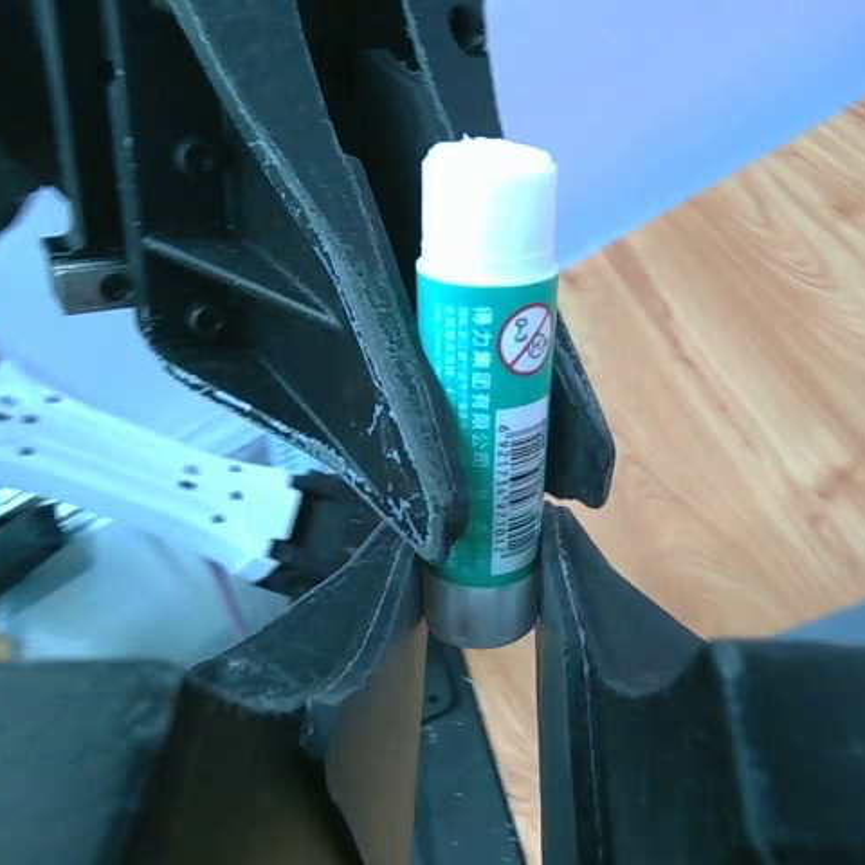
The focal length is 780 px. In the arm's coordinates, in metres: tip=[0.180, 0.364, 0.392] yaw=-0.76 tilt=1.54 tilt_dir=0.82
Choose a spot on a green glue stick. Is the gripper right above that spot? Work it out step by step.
Green glue stick: at (489, 269)
Going straight down, the gripper lands at: (448, 521)
Error right in the image: about 0.033 m
Error up in the image: about -0.001 m
Image right, in the arm's axes = (cos(yaw), sin(yaw)) = (cos(-0.76), sin(-0.76)) = (0.725, -0.689)
Image up, in the arm's axes = (-sin(yaw), cos(yaw)) = (0.689, 0.725)
Move = error right * image right + error up * image up = 0.033 * (0.725, -0.689) + (-0.001) * (0.689, 0.725) = (0.023, -0.023) m
Goal = tip + move = (0.180, 0.364) + (0.023, -0.023) = (0.203, 0.341) m
Length of the move = sqrt(0.023^2 + (-0.023)^2) = 0.033 m
Lined up (within 0.02 m)? 0.033 >= 0.02, so no
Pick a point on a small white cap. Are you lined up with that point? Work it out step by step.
Small white cap: at (489, 175)
Going straight down, the gripper lands at: (448, 521)
Error right in the image: about 0.036 m
Error up in the image: about 0.005 m
Image right, in the arm's axes = (cos(yaw), sin(yaw)) = (cos(-0.76), sin(-0.76)) = (0.725, -0.689)
Image up, in the arm's axes = (-sin(yaw), cos(yaw)) = (0.689, 0.725)
Move = error right * image right + error up * image up = 0.036 * (0.725, -0.689) + 0.005 * (0.689, 0.725) = (0.030, -0.021) m
Goal = tip + move = (0.180, 0.364) + (0.030, -0.021) = (0.210, 0.343) m
Length of the move = sqrt(0.030^2 + (-0.021)^2) = 0.037 m
Lined up (within 0.02 m)? 0.037 >= 0.02, so no
